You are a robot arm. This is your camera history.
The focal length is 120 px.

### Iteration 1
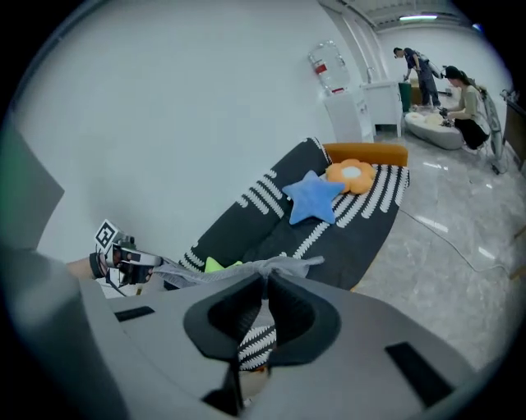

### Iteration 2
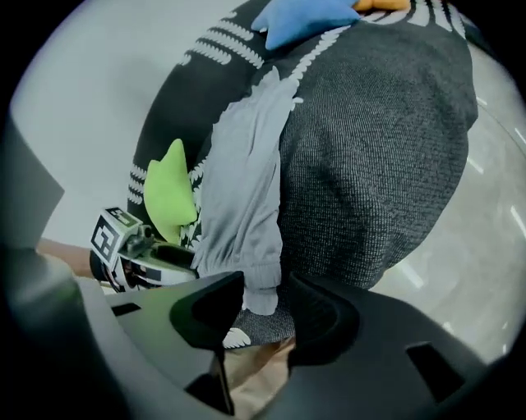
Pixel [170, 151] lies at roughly 0.28 metres from the camera.
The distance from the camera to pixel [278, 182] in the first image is 0.82 metres.
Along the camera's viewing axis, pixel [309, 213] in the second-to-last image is 0.67 metres out.
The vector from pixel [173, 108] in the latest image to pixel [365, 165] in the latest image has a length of 0.57 metres.
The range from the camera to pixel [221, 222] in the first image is 0.74 metres.
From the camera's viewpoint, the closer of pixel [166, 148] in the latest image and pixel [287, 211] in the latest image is pixel [287, 211] in the latest image.
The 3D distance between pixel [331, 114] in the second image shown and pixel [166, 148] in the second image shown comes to 0.54 metres.
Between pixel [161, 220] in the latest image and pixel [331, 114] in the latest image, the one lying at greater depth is pixel [161, 220] in the latest image.
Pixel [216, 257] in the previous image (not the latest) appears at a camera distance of 0.74 metres.
